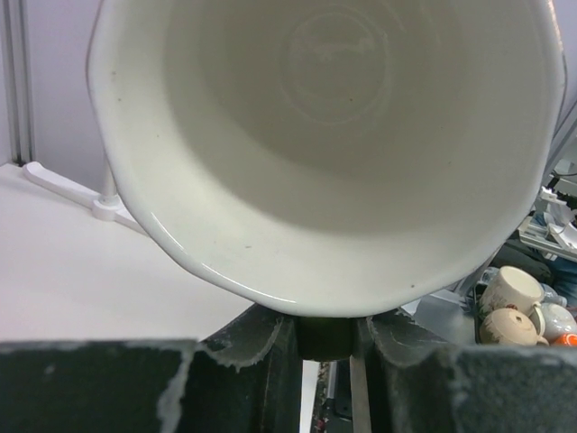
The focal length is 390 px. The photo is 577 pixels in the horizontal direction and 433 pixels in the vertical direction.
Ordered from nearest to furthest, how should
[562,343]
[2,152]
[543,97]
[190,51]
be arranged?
[543,97]
[190,51]
[562,343]
[2,152]

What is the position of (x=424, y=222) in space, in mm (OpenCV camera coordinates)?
(32, 1, 88)

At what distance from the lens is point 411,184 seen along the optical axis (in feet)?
0.310

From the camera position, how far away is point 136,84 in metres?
0.079

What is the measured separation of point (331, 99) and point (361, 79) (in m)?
0.011

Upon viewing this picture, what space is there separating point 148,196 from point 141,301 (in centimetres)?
60.8

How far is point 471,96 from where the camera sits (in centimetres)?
8.2

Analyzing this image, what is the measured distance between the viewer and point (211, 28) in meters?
0.094

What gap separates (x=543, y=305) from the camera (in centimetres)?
75.3

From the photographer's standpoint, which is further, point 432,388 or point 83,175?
point 83,175

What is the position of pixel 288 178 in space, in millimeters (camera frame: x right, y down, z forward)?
(0, -10, 105)

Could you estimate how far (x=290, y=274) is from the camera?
8.7cm

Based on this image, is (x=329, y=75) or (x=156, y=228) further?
(x=329, y=75)

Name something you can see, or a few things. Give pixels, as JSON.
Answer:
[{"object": "handle", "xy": [324, 336]}]

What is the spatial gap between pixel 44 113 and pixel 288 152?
0.906 meters

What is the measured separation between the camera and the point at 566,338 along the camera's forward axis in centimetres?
70.7

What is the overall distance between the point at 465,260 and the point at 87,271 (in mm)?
690

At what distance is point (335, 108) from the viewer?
0.116m
